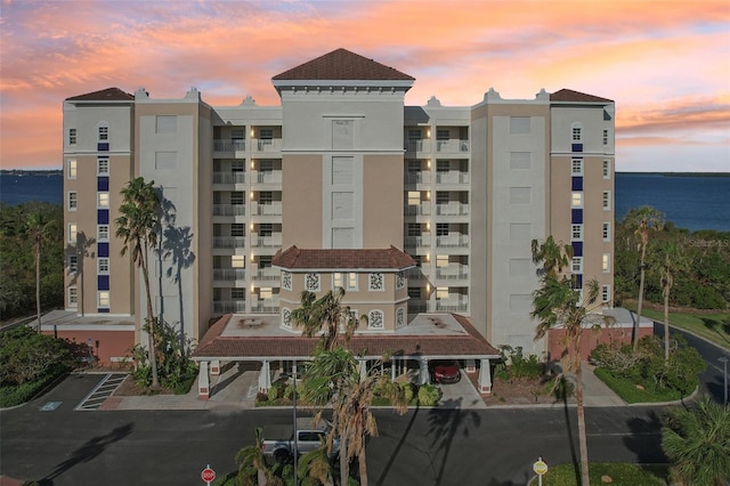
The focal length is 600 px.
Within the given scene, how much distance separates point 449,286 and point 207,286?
64.4ft

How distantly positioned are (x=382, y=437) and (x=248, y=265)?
21.4 meters

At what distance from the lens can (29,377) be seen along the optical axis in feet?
130

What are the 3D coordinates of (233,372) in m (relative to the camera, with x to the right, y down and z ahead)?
(-9.66, 9.50, 43.69)

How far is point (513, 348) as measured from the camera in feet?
147

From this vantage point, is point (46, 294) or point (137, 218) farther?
point (46, 294)

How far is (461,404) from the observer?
38.1 metres

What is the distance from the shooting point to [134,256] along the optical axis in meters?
39.4

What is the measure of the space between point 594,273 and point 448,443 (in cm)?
2333

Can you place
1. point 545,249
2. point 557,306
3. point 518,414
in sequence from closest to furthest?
point 557,306, point 518,414, point 545,249

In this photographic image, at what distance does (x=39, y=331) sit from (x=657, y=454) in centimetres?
4220

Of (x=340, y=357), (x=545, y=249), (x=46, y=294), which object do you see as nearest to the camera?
(x=340, y=357)

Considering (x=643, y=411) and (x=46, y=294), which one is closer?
(x=643, y=411)

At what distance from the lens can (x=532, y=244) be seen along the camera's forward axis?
146 ft

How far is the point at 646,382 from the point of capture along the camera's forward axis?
40.3 m

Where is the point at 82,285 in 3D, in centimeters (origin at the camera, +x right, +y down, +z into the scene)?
(-2339, 354, 4934)

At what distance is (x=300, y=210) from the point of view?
147ft

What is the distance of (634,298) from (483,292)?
31.2 metres

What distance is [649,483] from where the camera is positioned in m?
27.9

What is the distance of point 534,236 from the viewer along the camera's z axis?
44.8m

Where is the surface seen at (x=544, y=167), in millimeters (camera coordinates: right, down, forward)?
(13517, -5707, 44812)

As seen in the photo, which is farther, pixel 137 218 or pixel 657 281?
pixel 657 281

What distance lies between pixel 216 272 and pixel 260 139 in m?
11.6
